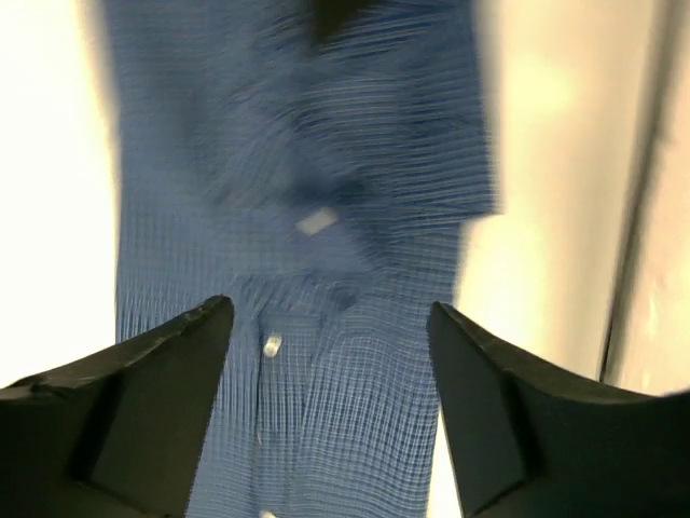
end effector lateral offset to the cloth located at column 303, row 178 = 28 mm to the left.
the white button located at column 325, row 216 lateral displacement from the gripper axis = 11 mm to the left.
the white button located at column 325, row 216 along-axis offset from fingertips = 159 mm.
